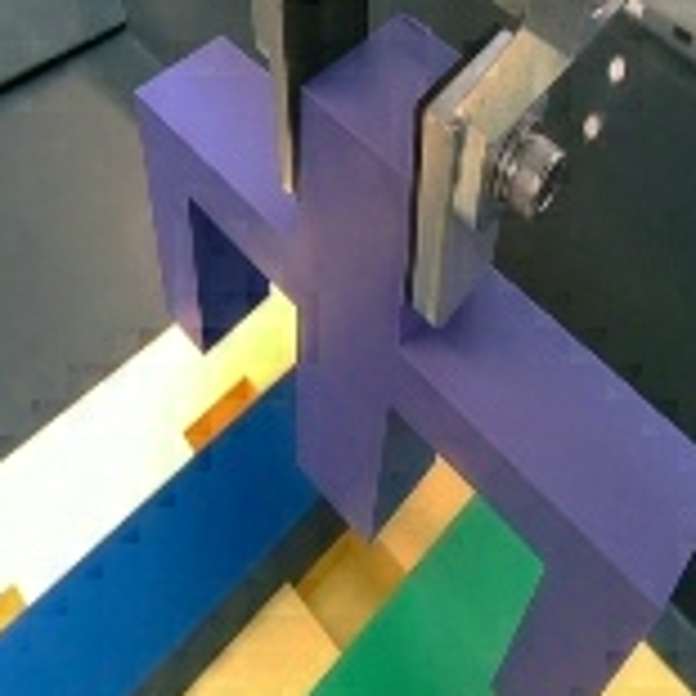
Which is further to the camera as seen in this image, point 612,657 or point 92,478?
point 92,478

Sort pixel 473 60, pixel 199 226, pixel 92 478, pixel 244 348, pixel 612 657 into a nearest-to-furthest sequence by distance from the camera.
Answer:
pixel 473 60, pixel 612 657, pixel 199 226, pixel 92 478, pixel 244 348

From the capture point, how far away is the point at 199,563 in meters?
0.214

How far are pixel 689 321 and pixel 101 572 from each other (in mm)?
228

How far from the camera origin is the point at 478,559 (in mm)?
221

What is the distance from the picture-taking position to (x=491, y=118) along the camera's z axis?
10.8cm

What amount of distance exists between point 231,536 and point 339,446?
0.055 m

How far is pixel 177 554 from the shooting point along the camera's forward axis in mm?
215

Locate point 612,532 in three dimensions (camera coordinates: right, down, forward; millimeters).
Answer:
(49, 26, 129)

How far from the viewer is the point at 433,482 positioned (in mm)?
267

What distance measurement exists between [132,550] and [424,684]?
93 millimetres

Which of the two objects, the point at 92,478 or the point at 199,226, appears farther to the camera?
the point at 92,478

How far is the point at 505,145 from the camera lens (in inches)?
4.35

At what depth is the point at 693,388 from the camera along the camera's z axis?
0.927ft

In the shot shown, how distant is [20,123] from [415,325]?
0.373 meters

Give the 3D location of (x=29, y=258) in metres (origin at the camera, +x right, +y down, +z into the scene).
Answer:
(-0.174, -0.037, 0.380)

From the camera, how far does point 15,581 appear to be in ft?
0.772

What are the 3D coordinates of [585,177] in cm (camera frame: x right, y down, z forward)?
(9.9, -5.3, 29.1)

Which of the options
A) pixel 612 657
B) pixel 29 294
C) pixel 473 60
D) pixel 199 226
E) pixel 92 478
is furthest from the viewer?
pixel 29 294

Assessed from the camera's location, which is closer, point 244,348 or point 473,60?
point 473,60

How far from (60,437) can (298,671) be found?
114 millimetres

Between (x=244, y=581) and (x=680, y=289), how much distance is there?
18.8cm

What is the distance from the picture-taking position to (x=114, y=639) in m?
0.201
